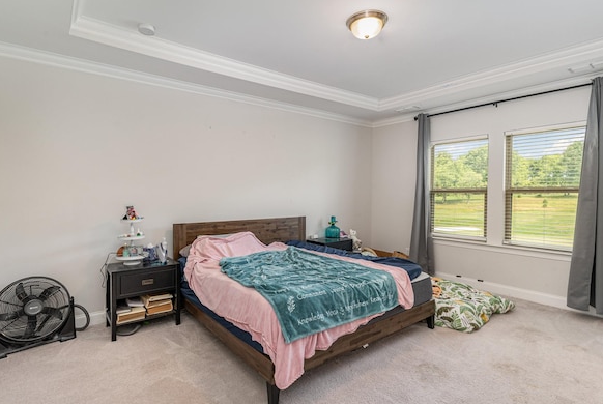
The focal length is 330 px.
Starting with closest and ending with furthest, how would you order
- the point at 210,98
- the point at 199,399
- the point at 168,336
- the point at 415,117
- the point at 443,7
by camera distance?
1. the point at 199,399
2. the point at 443,7
3. the point at 168,336
4. the point at 210,98
5. the point at 415,117

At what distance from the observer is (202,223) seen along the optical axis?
386 centimetres

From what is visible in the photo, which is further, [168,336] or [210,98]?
[210,98]

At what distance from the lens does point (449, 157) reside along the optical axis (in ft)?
16.1

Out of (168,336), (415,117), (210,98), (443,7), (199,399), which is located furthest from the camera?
(415,117)

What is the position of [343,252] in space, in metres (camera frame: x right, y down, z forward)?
(0.48, 0.58, 3.82)

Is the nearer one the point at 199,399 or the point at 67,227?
the point at 199,399

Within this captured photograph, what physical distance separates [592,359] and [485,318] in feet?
2.74

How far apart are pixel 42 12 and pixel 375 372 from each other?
3549 millimetres

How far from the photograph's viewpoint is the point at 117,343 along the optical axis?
2837 millimetres

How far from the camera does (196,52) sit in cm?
322

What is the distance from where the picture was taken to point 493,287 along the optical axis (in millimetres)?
4381

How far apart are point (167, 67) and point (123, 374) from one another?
275 centimetres

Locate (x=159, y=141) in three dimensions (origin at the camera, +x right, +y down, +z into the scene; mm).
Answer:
(-1574, -669, 3607)

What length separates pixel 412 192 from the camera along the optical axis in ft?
17.2

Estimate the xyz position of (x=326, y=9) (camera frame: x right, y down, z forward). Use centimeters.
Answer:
(19, -147, 254)

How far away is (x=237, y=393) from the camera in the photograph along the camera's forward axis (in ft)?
7.11

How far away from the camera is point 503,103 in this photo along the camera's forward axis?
14.0 feet

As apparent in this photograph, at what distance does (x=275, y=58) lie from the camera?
3406 millimetres

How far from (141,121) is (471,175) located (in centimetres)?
427

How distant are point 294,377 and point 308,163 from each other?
340 cm

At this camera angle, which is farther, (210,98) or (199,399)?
(210,98)

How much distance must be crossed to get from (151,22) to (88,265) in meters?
2.33
